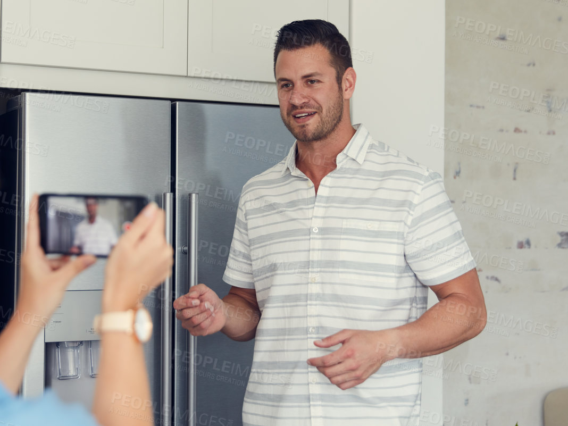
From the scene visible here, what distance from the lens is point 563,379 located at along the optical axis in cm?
360

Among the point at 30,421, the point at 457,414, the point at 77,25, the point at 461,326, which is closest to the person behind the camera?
the point at 30,421

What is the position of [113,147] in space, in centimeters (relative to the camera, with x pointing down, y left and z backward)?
(-18, 47, -201)

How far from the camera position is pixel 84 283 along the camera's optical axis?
199 cm

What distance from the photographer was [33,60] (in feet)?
6.59

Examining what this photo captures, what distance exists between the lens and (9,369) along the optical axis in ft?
2.89

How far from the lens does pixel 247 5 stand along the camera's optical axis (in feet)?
7.54

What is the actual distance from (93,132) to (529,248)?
228cm

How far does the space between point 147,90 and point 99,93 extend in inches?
5.8

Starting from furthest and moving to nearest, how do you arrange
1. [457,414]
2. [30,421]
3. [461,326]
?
[457,414]
[461,326]
[30,421]

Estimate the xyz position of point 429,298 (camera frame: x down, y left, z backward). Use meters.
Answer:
(0.28, -0.48, -2.49)

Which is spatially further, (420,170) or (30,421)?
(420,170)

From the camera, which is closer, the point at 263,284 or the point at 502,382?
the point at 263,284

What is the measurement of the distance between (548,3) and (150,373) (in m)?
2.65

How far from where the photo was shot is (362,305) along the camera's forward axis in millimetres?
1771

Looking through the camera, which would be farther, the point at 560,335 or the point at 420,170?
the point at 560,335

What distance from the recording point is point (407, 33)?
2471 mm

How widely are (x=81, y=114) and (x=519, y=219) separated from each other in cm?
225

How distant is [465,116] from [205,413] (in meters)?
1.93

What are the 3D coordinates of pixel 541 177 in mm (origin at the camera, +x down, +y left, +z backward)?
(-164, -1195, -3572)

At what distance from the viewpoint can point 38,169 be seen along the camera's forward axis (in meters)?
1.92

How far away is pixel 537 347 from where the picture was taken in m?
3.54

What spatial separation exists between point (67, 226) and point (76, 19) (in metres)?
0.59
